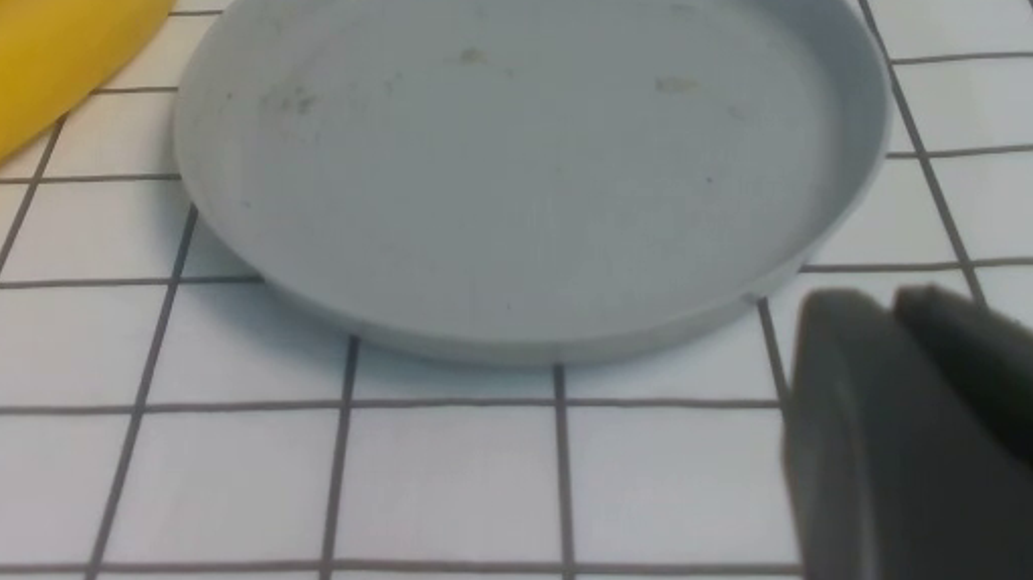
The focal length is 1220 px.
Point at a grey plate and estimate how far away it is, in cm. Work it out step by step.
Location: (528, 132)
Edges: (174, 130), (886, 130)
Apparent size = 886 − 174 = 712 px
Physical size ≈ 18.8 cm
Distance from the camera = focal length × physical size / apparent size = 1220 × 18.8 / 712 = 32.2 cm
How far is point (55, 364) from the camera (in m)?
0.304
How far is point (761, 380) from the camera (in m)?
0.280
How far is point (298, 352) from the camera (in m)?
0.299
